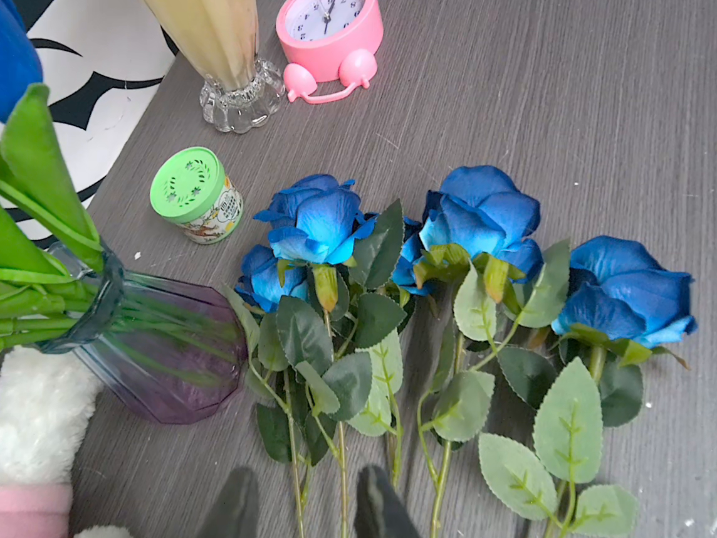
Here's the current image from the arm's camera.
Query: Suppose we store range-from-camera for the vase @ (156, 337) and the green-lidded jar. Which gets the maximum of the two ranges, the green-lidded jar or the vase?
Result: the green-lidded jar
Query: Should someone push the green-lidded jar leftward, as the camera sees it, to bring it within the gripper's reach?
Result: no
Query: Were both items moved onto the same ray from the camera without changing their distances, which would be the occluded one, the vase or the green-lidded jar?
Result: the green-lidded jar
